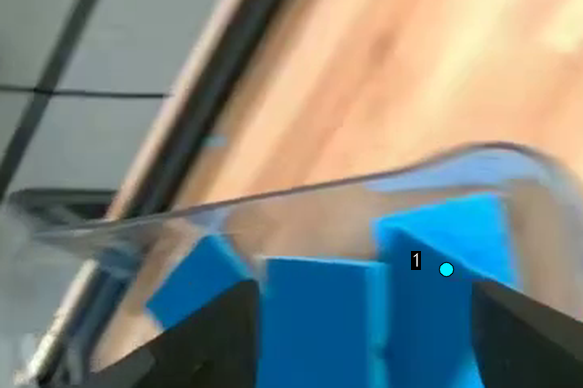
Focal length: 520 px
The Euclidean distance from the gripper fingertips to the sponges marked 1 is 14.0cm.
